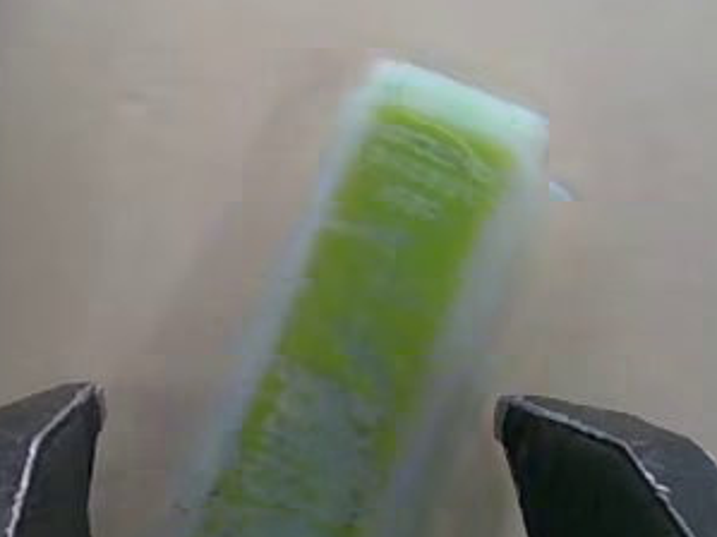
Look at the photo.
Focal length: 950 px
**Question:** Report the depth value at the lime-green highlighter located at 327,423. Measure in m.
**Answer:** Approximately 0.099 m.

**Question:** Report the depth value at pixel 269,133. Measure in m.
**Answer:** Approximately 0.123 m.

**Question:** Report the depth value at pixel 600,526. Measure in m.
**Answer:** Approximately 0.084 m.

**Question:** Report the depth value at pixel 284,499. Measure in m.
**Answer:** Approximately 0.096 m.

**Question:** Report the depth value at pixel 147,348. Measure in m.
**Answer:** Approximately 0.110 m.

**Question:** Report the depth value at pixel 116,480. Measure in m.
**Answer:** Approximately 0.103 m.

**Question:** How far away from the viewer does pixel 545,145 sit in m?
**Answer:** Approximately 0.123 m.

